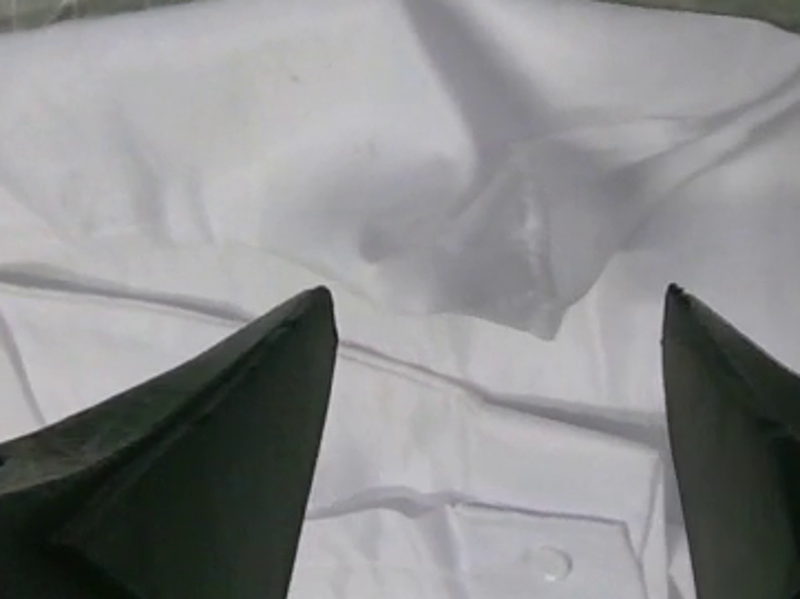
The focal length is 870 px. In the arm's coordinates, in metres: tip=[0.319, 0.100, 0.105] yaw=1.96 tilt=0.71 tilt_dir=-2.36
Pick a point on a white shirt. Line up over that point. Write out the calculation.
White shirt: pixel (49, 211)
Spot straight below the gripper: (619, 196)
Offset right in the picture: about -0.190 m
Offset up in the picture: about -0.015 m
Picture right, in the arm's axes = (cos(yaw), sin(yaw)) = (cos(1.96), sin(1.96)) = (-0.379, 0.925)
Picture up, in the arm's axes = (-sin(yaw), cos(yaw)) = (-0.925, -0.379)
Move = offset right * picture right + offset up * picture up = -0.190 * (-0.379, 0.925) + (-0.015) * (-0.925, -0.379) = (0.086, -0.170) m
Target = tip + move = (0.319, 0.100) + (0.086, -0.170) = (0.405, -0.070) m
Distance to move = sqrt(0.086^2 + (-0.170)^2) = 0.191 m
Lined up before moving (within 0.02 m)? 0.191 >= 0.02, so no
